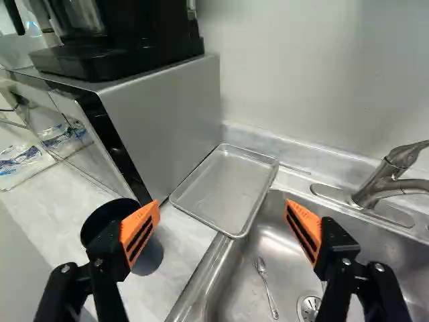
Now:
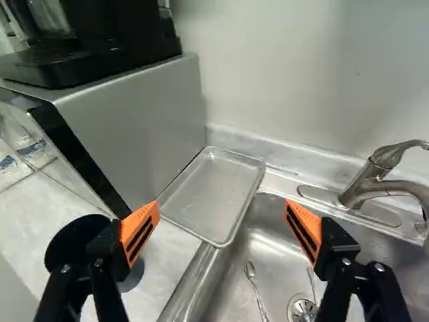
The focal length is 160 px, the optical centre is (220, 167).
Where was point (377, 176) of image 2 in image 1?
[392, 176]
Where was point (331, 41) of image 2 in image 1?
[350, 43]
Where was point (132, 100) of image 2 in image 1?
[160, 95]
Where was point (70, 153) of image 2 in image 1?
[107, 141]
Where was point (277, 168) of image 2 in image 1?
[291, 167]
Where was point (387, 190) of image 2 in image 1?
[402, 188]
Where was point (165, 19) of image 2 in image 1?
[192, 20]
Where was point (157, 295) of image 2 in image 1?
[176, 279]
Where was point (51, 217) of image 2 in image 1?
[75, 205]
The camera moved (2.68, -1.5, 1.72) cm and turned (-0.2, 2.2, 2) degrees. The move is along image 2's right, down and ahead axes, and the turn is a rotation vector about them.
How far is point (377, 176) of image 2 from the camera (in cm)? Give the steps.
Match in image 1: (392, 176)
Lens distortion: too large to triangulate
Depth ≈ 34.5 cm
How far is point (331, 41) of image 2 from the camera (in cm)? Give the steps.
Match in image 1: (350, 43)
Lens distortion: too large to triangulate
Depth ≈ 33.4 cm
